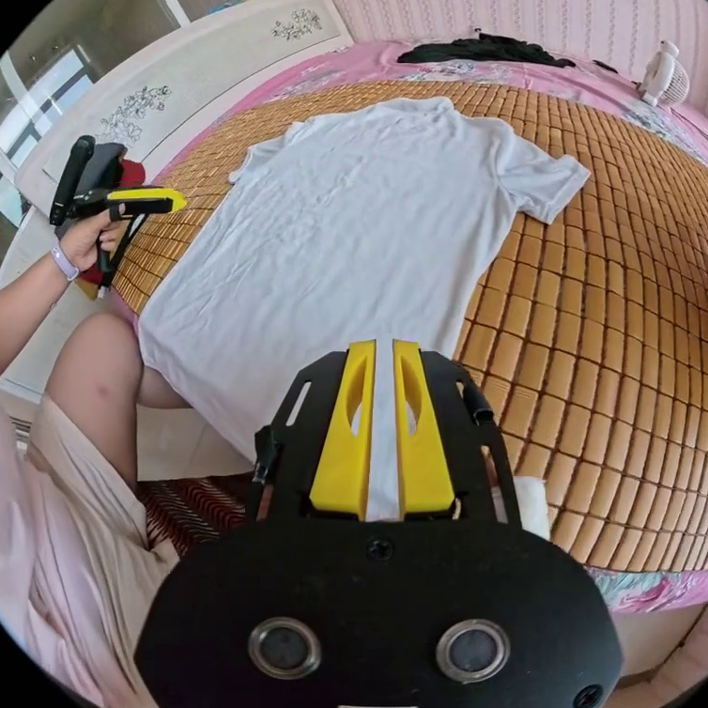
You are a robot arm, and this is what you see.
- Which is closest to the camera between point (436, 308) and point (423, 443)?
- Point (423, 443)
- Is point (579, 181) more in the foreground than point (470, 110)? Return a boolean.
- True
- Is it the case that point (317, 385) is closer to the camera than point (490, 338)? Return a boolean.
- True
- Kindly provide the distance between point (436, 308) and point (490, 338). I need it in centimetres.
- About 5.9 centimetres
